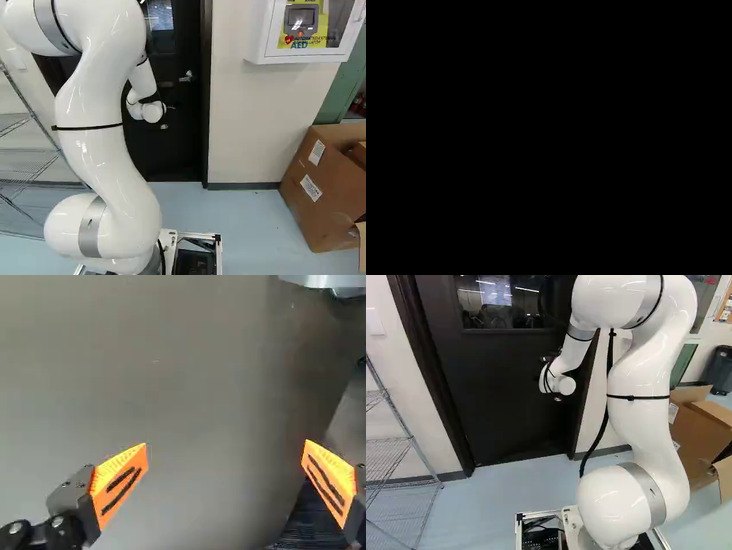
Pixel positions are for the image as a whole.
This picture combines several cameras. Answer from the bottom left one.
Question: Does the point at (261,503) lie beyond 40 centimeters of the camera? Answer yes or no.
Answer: Yes.

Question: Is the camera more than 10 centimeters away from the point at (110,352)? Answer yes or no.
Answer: Yes.

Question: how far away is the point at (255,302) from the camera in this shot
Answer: Maybe 25.5 centimeters.

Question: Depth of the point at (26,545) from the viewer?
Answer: The point at (26,545) sits about 11.3 centimeters away.

